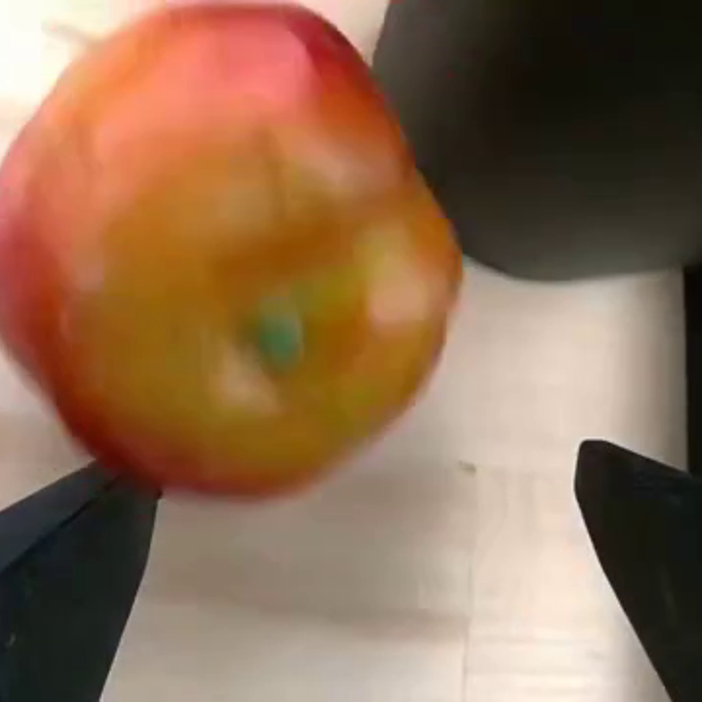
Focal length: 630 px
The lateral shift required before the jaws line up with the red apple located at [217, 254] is 23 millimeters left.
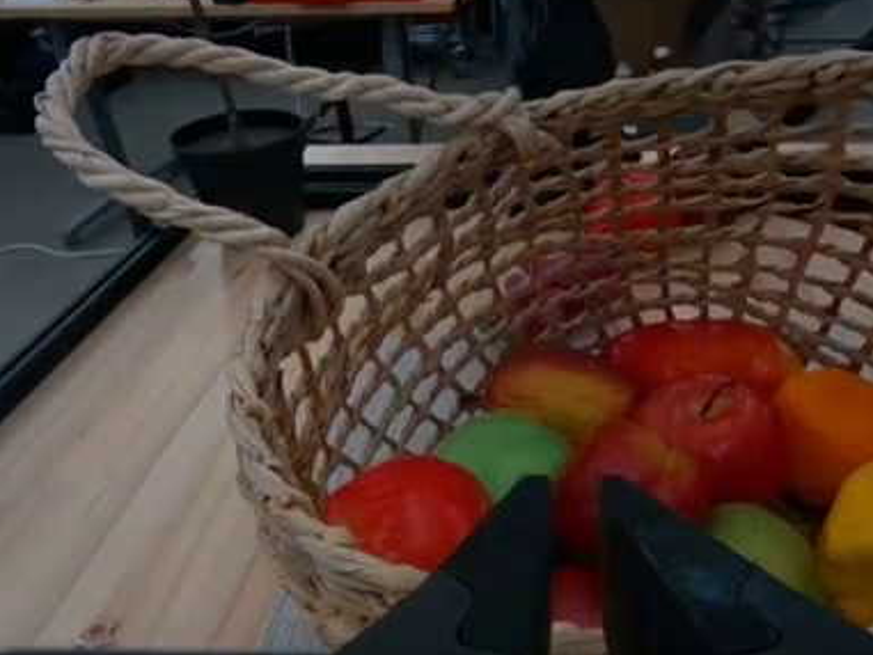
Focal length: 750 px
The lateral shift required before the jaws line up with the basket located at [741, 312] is 105 millimeters right.
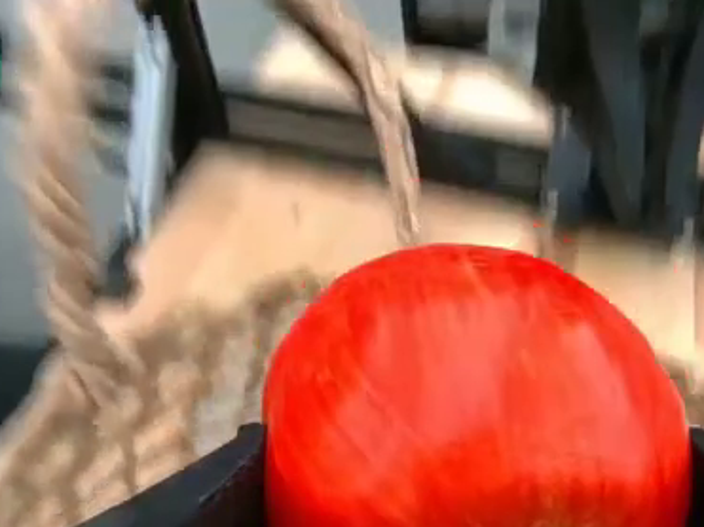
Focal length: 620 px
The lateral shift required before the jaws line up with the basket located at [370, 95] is 28 millimeters left.
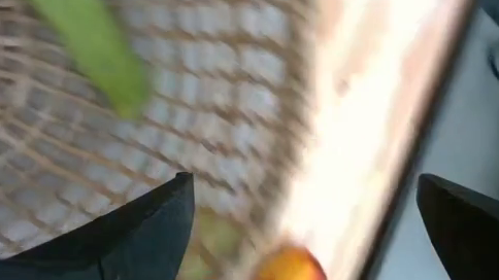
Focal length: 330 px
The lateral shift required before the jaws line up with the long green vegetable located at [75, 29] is 155 millimeters left.
